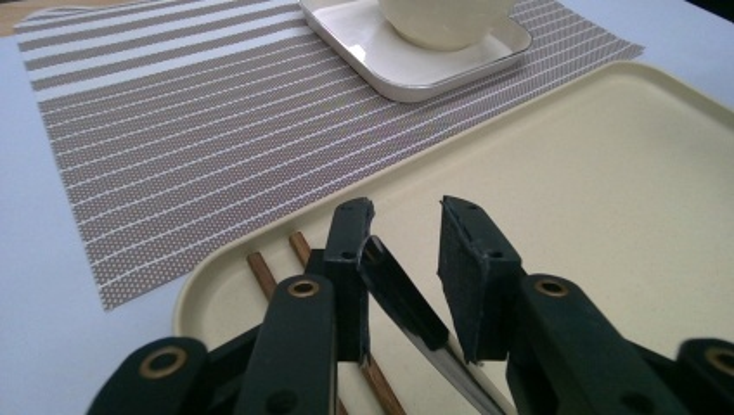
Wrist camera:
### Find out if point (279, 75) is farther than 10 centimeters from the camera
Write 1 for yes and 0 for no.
1

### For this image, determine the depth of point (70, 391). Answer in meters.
roughly 0.137 meters

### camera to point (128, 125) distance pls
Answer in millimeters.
roughly 219 millimeters

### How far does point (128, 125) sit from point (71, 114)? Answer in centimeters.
roughly 3.5 centimeters

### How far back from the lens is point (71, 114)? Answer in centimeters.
roughly 22.0 centimeters

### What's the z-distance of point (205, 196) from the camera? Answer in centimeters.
roughly 19.5 centimeters

